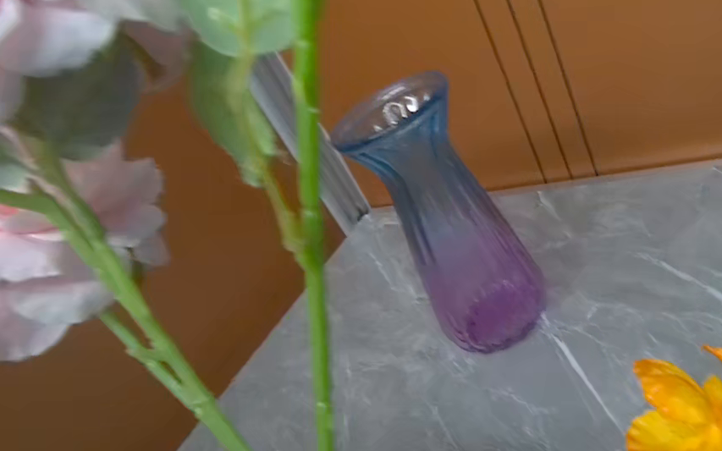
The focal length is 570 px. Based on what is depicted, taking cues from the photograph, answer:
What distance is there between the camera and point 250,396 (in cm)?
67.8

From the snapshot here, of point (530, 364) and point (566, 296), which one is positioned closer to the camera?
point (530, 364)

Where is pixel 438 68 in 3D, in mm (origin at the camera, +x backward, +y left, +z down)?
(-721, -102, -182)

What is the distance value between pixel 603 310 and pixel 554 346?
0.054 meters

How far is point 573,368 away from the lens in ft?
1.440

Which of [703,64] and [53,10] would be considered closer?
[53,10]

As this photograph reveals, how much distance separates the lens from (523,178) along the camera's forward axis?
0.749 metres

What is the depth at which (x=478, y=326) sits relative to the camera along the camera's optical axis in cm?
50.1

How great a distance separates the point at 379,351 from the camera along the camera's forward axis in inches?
23.96

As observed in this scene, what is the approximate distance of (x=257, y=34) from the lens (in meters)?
0.138

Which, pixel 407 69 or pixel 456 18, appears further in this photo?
pixel 407 69

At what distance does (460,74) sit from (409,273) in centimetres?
23.8

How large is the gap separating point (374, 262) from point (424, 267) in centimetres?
27.6

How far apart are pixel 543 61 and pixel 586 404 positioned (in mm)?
384

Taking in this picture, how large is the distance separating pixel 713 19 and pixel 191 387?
549 mm

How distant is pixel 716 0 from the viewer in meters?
0.488

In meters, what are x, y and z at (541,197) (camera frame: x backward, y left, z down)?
(-0.669, -0.220, -0.033)

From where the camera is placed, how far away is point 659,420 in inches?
9.28

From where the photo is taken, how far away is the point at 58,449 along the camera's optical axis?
2.227ft

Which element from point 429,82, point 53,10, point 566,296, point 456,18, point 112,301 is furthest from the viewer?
point 456,18

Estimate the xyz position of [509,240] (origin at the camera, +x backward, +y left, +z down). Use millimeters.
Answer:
(-484, -130, 12)

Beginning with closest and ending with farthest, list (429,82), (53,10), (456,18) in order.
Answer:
(53,10), (429,82), (456,18)

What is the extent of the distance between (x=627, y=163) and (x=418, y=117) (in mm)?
361
